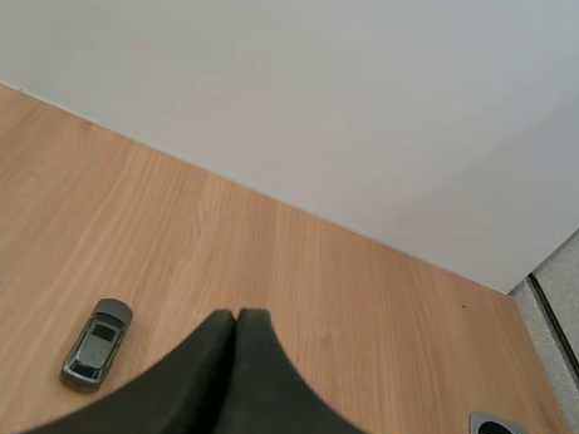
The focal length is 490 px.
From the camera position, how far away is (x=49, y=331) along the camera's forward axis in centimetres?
32.1

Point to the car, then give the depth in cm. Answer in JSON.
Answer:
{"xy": [97, 343], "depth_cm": 30.8}

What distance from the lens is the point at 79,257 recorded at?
0.373m

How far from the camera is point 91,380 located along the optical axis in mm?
296

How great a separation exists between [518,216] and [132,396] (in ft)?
1.813

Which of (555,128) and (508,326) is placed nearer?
(555,128)

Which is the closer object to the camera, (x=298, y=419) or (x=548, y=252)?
(x=298, y=419)

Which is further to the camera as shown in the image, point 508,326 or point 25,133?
point 508,326

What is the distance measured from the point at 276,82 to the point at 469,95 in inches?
7.25

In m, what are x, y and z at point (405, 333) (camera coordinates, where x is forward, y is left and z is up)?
(0.480, -0.113, -0.113)

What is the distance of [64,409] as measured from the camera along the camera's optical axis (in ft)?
0.961

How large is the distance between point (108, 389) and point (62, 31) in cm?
32.0

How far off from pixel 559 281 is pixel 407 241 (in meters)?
0.184

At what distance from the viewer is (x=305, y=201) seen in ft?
1.780

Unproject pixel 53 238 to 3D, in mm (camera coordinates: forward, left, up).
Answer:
(374, 181, -17)

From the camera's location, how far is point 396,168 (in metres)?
0.512

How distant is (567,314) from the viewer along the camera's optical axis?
544 mm

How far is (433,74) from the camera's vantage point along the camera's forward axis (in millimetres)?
445
